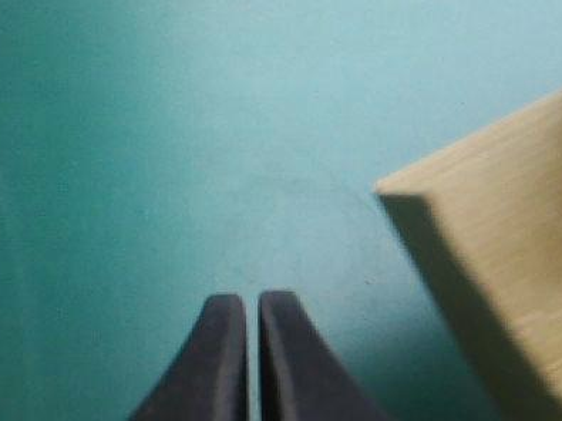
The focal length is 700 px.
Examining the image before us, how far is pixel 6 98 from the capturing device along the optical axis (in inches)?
18.05

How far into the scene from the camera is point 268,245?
42.5 cm

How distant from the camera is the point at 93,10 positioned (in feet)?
1.637

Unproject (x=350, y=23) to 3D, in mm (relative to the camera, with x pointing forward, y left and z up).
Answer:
(512, -51, 138)

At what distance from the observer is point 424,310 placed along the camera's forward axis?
41.4 cm

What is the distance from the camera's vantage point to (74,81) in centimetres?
46.9

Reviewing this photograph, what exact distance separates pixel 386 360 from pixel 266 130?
164 millimetres

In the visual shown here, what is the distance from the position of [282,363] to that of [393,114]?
0.400 meters

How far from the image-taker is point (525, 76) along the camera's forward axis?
501 millimetres

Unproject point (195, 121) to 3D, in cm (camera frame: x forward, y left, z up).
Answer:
(46.1, 5.7, 5.9)

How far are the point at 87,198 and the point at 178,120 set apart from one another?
80mm

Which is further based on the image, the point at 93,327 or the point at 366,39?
the point at 366,39

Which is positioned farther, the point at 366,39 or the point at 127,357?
the point at 366,39

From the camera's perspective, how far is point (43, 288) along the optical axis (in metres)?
0.402

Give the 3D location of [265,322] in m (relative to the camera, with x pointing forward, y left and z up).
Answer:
(0.105, 0.002, -0.016)

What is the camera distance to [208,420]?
0.263ft

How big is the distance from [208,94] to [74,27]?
0.113 m

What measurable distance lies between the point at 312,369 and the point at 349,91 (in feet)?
1.334

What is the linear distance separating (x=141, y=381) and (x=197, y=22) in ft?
0.850

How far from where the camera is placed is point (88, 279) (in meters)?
0.406
